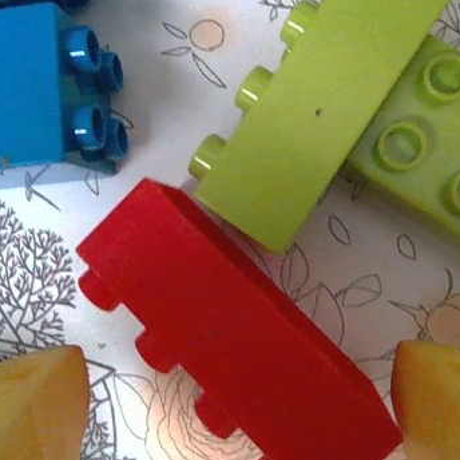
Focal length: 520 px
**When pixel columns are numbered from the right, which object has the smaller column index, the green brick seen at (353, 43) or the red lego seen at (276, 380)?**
the green brick

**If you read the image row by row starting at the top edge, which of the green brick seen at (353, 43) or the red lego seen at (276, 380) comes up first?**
the green brick

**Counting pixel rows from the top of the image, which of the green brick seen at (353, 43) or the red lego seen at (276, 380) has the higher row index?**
the red lego

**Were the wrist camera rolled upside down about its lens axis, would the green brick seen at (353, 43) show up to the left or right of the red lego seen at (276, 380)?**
left

